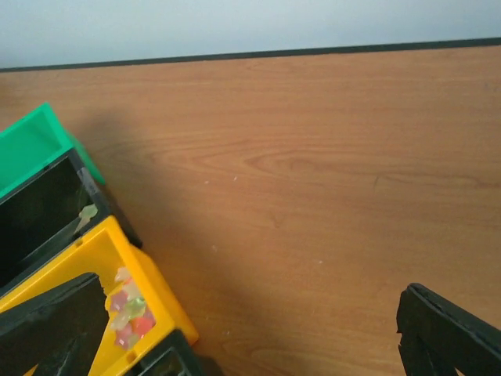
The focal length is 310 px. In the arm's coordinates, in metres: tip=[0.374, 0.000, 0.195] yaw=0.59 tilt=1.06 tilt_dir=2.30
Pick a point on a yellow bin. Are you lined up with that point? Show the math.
Yellow bin: pixel (103, 250)
Going straight down, the gripper lands at: (310, 355)
Error right in the image ~ -0.171 m
Error up in the image ~ 0.079 m
Image right, in the arm's axes = (cos(yaw), sin(yaw)) = (cos(0.59), sin(0.59)) = (0.831, 0.556)
Image up, in the arm's axes = (-sin(yaw), cos(yaw)) = (-0.556, 0.831)
Move = error right * image right + error up * image up = -0.171 * (0.831, 0.556) + 0.079 * (-0.556, 0.831) = (-0.186, -0.029) m
New position = tip + move = (0.374, 0.000) + (-0.186, -0.029) = (0.188, -0.029) m
Length of the move = sqrt((-0.186)**2 + (-0.029)**2) = 0.188 m
Lined up (within 0.02 m)? 0.188 >= 0.02, so no
